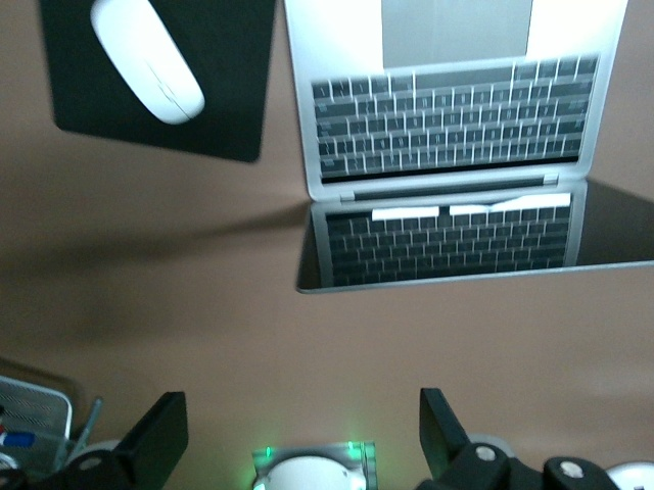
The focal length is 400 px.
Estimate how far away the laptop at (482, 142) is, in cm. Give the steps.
Real size ~ 30.0 cm
Opposite edges: (302, 142), (595, 142)
Size in pixels = 595 - 302 = 293 px
Distance from the camera = focal length * real size / size in pixels = 400 * 30.0 / 293 = 41.0 cm
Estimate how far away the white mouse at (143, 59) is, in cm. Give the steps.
Real size ~ 5.7 cm
Opposite edges: (120, 74), (173, 41)
Size in pixels = sqrt((173 - 120)**2 + (74 - 41)**2) = 62 px
Distance from the camera = focal length * real size / size in pixels = 400 * 5.7 / 62 = 36.8 cm
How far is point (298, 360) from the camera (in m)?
0.540
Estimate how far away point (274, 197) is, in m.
0.435
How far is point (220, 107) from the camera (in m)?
0.391
